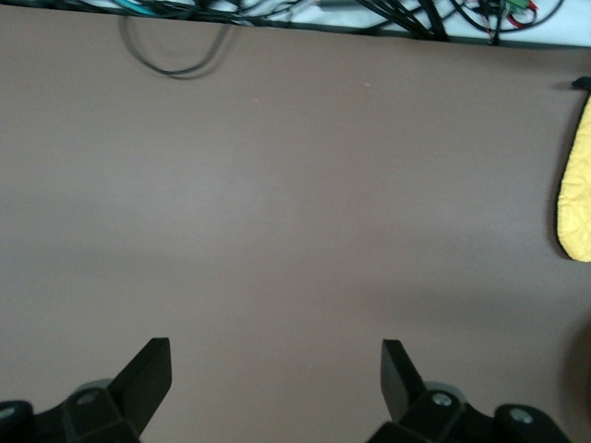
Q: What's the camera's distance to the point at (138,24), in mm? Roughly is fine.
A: 507 millimetres
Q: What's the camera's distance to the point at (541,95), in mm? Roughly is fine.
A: 470 millimetres
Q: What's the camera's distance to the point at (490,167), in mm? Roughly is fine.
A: 477 millimetres
